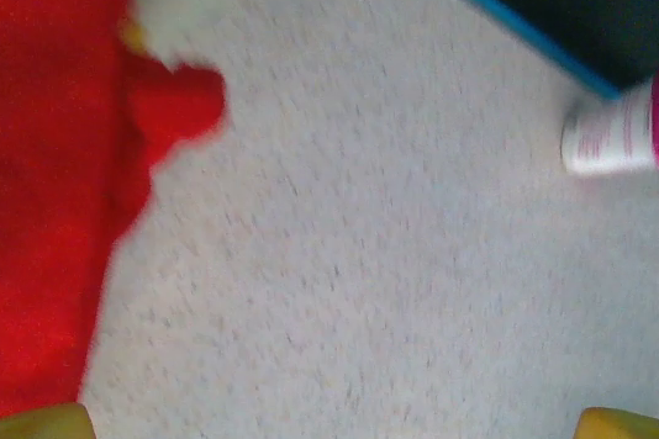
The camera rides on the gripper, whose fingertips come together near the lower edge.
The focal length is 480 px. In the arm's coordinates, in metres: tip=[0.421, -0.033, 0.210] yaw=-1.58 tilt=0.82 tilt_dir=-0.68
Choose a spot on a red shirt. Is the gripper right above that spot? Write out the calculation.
Red shirt: pixel (16, 184)
Going straight down, the gripper lands at: (131, 361)
Error right in the image ≈ -0.057 m
Error up in the image ≈ 0.058 m
Image right, in the arm's axes = (cos(yaw), sin(yaw)) = (cos(-1.58), sin(-1.58)) = (-0.009, -1.000)
Image up, in the arm's axes = (-sin(yaw), cos(yaw)) = (1.000, -0.009)
Move = error right × image right + error up × image up = -0.057 × (-0.009, -1.000) + 0.058 × (1.000, -0.009) = (0.059, 0.056) m
Target = tip + move = (0.421, -0.033) + (0.059, 0.056) = (0.480, 0.023) m
Length of the move = √(0.059² + 0.056²) = 0.081 m
Lined up (within 0.02 m)? 0.081 ≥ 0.02, so no
